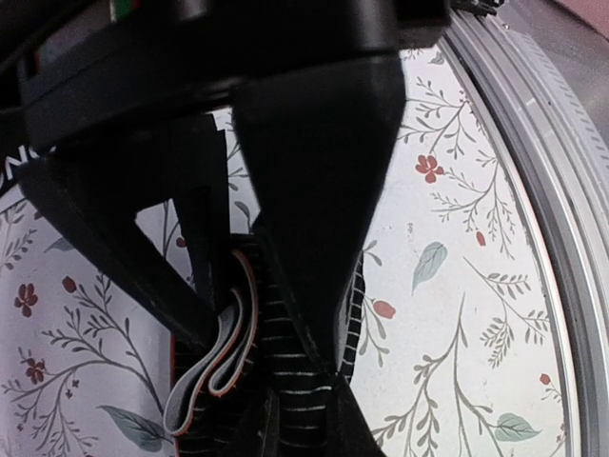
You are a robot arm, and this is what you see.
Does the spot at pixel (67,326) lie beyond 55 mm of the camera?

Yes

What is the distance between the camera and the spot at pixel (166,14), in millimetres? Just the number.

34

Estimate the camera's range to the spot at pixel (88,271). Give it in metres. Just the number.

0.13

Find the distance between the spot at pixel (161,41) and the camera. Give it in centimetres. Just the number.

4

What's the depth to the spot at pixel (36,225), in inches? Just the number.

5

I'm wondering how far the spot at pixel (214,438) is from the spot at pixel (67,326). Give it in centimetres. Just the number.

9

